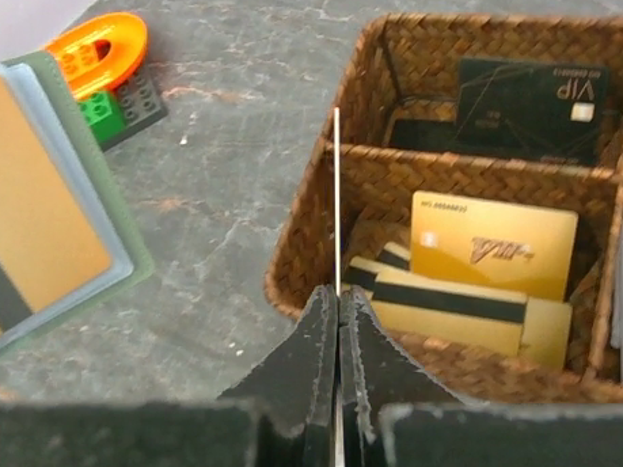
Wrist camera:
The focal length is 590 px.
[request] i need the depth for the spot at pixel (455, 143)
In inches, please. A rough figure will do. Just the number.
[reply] 15
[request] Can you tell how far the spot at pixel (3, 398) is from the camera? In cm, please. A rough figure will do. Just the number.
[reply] 40
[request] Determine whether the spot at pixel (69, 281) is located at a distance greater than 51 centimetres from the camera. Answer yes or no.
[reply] No
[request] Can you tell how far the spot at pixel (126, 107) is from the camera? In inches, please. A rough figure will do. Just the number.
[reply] 19
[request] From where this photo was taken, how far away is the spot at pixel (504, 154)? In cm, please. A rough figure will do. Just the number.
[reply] 36
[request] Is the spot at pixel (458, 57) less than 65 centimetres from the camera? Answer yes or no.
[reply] Yes
